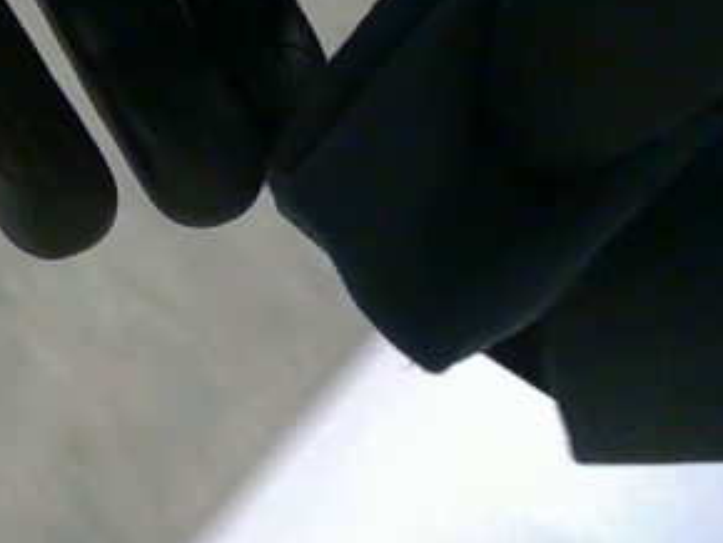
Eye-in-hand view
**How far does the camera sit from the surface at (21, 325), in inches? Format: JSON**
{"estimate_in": 22.1}

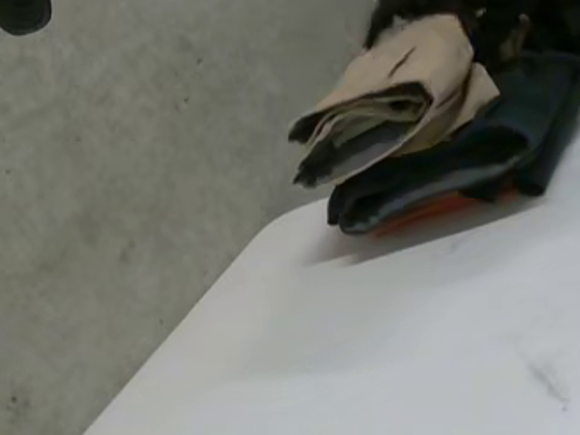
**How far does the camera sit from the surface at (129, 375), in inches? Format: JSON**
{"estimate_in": 31.0}

